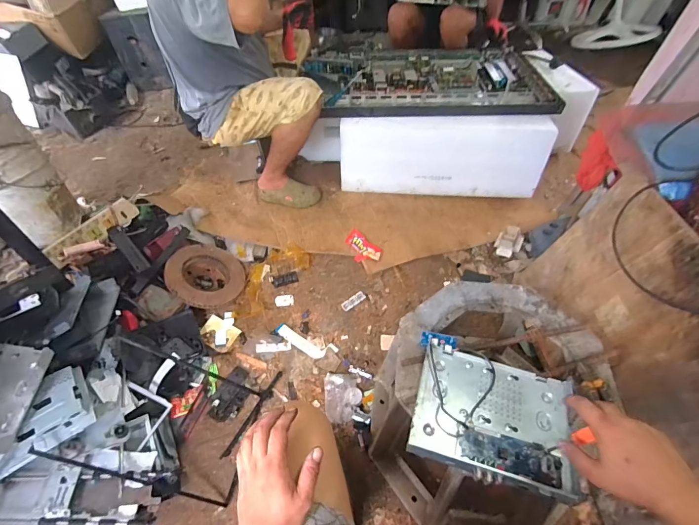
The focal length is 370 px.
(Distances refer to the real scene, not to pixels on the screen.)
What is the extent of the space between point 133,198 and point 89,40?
1.530 metres

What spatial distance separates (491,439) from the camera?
1.994ft

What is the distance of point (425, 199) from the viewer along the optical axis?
5.142 ft

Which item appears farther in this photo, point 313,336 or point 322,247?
point 322,247

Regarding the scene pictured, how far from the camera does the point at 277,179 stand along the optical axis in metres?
1.497

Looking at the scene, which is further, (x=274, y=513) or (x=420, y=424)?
(x=420, y=424)

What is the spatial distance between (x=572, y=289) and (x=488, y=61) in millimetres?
1188

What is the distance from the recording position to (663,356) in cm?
80.6

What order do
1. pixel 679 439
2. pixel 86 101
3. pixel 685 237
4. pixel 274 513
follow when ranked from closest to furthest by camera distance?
1. pixel 274 513
2. pixel 679 439
3. pixel 685 237
4. pixel 86 101

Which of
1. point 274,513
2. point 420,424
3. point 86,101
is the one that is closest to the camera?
point 274,513

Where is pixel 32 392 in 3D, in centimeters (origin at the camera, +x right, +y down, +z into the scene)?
(-66.5, 27.3, 77.0)

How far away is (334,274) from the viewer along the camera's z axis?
1.323 metres

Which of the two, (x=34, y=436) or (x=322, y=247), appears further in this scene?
(x=322, y=247)

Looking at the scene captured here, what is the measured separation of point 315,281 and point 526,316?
0.729 m

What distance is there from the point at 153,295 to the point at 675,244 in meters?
1.394

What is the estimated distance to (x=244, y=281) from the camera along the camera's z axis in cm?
126.9

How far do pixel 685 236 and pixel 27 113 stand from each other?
292.3cm

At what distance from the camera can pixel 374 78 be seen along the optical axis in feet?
4.984

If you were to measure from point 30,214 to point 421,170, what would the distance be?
1457 mm

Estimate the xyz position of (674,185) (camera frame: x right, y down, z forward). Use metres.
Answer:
(0.793, -0.188, 0.897)

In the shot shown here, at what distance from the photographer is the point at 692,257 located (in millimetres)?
786

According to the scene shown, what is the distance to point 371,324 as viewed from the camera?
1.209 metres

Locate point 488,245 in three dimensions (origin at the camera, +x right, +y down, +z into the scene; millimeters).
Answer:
(548, -67, 1448)
